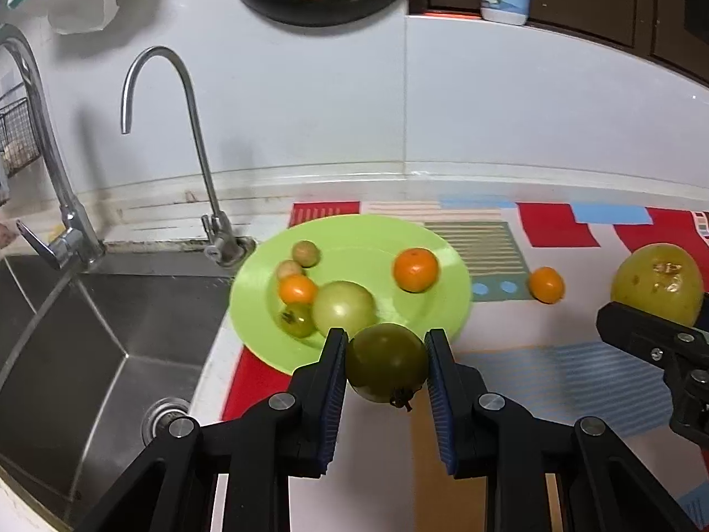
In terms of width, is the orange fruit at pixel (415, 267) larger than 68 mm? Yes or no?
no

Which way along the image's horizontal axis does the orange fruit at pixel (415, 267) need to go to meet the metal tap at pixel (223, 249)? Reply with left or right.
left

Relative to the metal tap, which way is the lime-green plate at pixel (360, 247) in the photo: right or left?
right

